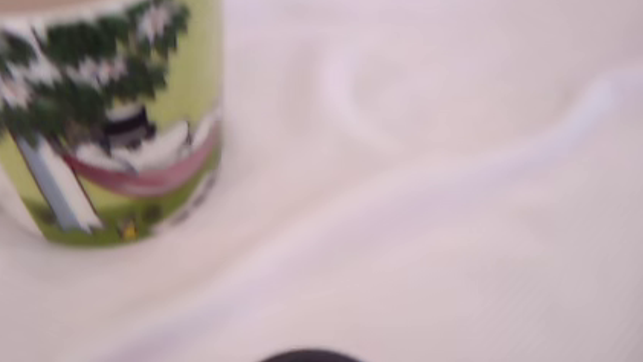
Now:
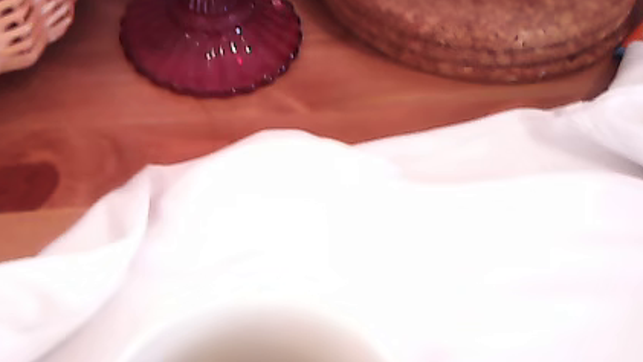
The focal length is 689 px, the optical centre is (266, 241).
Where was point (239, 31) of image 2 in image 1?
out of view
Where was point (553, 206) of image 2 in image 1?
out of view
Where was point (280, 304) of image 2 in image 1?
out of view
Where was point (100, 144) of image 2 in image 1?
out of view
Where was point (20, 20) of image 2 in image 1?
out of view
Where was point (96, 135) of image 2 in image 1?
out of view
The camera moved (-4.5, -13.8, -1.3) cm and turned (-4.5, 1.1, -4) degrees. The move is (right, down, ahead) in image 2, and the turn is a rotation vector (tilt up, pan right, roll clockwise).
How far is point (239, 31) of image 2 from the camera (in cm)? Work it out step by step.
In image 1: out of view, so can't triangulate
Depth ≈ 34.5 cm
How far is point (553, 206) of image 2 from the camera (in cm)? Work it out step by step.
In image 1: out of view, so can't triangulate
Depth ≈ 29.5 cm
